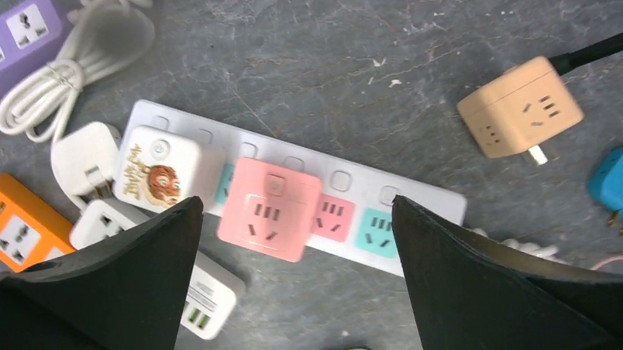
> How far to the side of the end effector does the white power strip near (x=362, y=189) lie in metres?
0.053 to the right
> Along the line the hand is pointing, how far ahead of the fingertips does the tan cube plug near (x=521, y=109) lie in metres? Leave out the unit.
0.105
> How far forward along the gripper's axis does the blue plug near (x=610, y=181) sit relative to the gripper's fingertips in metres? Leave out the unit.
0.082
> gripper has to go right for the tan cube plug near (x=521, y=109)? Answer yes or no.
yes
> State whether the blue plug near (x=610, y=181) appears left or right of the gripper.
right
